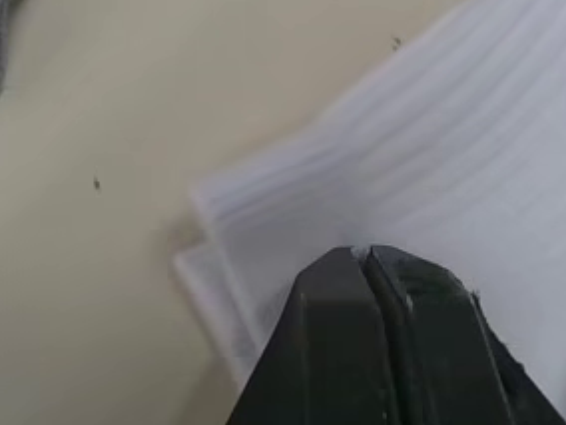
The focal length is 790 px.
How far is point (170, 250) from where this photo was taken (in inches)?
4.17

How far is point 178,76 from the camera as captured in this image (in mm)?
120

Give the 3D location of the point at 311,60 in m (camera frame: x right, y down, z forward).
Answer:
(0.004, -0.023, 0.121)

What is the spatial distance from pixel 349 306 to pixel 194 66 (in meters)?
0.059

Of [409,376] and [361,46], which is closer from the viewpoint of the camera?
[409,376]

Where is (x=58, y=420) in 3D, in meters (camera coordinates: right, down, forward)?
(-0.028, 0.026, 0.100)

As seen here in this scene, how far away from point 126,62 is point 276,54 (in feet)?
0.076

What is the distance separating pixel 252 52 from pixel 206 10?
0.038 feet

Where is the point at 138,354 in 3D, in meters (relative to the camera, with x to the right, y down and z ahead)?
(-0.019, 0.018, 0.102)

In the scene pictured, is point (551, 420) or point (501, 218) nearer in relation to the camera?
point (551, 420)

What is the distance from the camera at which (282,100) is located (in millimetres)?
117

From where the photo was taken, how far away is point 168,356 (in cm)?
10.2

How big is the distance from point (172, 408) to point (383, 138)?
4.5cm

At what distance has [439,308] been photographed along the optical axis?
73 mm

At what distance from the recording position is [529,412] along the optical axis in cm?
6.6

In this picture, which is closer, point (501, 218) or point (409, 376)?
point (409, 376)

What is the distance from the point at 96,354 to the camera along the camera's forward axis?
0.336 feet

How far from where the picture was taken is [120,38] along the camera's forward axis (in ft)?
0.404

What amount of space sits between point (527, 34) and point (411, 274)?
0.178ft

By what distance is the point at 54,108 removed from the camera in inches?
4.58
